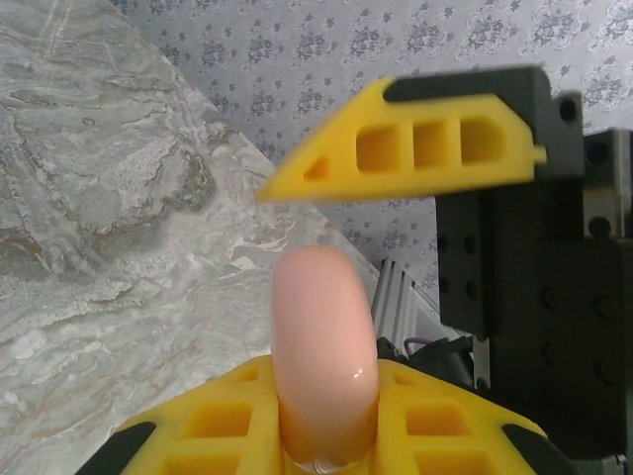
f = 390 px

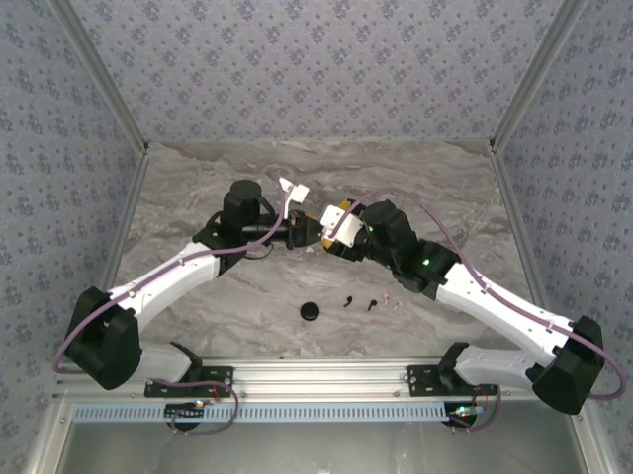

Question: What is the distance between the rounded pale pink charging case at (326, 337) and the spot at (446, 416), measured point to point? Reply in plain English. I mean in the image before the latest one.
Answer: Taking depth into account, the rounded pale pink charging case at (326, 337) and the spot at (446, 416) are 0.025 m apart.

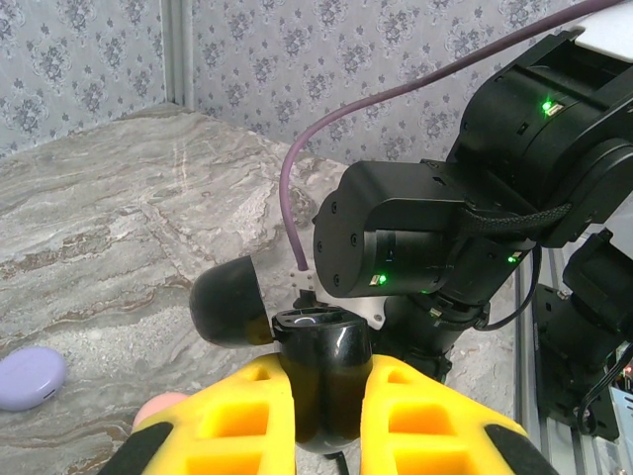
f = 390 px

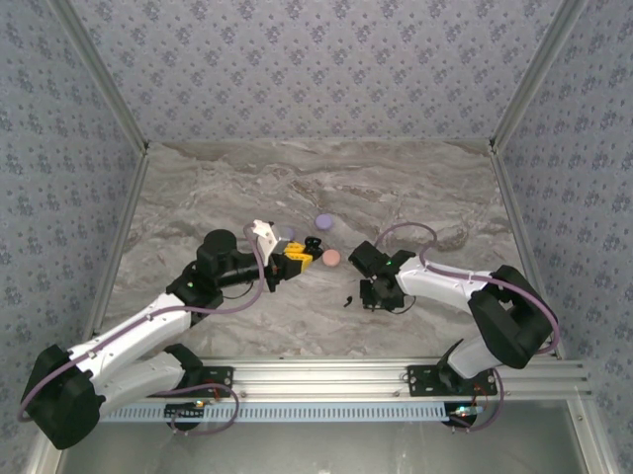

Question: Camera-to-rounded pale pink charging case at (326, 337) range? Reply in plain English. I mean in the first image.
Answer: The range from the camera to the rounded pale pink charging case at (326, 337) is 0.065 m.

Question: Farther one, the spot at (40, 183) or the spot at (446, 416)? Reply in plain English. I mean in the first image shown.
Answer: Given the spot at (40, 183) and the spot at (446, 416), the farther one from the lens is the spot at (40, 183).

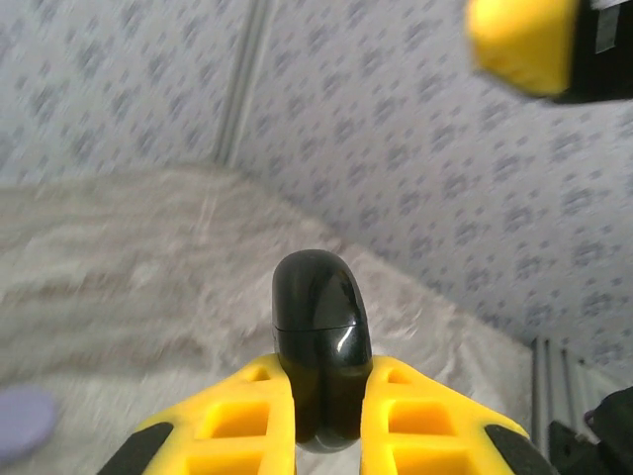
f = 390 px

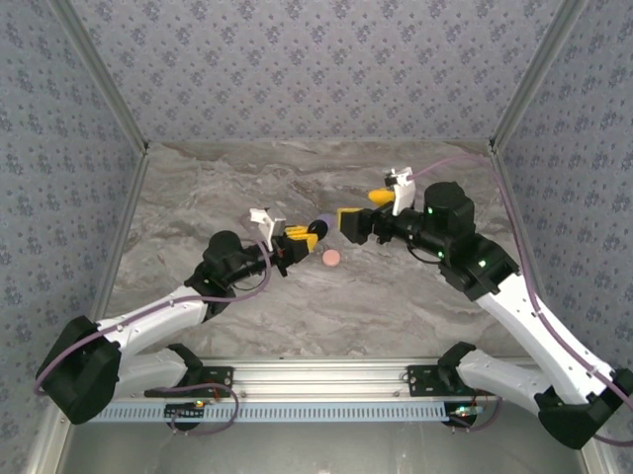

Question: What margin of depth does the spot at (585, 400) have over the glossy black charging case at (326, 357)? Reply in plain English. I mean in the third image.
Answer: The additional distance from the camera to the spot at (585, 400), beyond the glossy black charging case at (326, 357), is 0.269 m.

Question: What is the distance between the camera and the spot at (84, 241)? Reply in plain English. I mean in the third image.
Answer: The spot at (84, 241) sits 0.433 m from the camera.

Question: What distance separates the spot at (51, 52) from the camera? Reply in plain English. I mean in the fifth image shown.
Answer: Looking through the camera, the spot at (51, 52) is about 0.481 m away.

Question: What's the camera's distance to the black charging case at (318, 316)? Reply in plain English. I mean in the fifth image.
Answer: The estimated depth of the black charging case at (318, 316) from the camera is 0.083 m.

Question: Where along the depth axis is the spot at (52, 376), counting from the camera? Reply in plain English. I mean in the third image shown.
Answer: The depth of the spot at (52, 376) is 0.293 m.

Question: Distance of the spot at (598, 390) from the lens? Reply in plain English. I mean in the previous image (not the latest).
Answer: The depth at the spot at (598, 390) is 0.587 m.

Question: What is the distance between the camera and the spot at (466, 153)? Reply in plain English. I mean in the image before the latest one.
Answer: The spot at (466, 153) is at a depth of 0.634 m.

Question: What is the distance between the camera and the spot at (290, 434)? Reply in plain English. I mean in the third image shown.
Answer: The estimated depth of the spot at (290, 434) from the camera is 0.061 m.

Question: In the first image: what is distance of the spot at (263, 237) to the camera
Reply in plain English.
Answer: The spot at (263, 237) appears at a camera distance of 0.528 m.

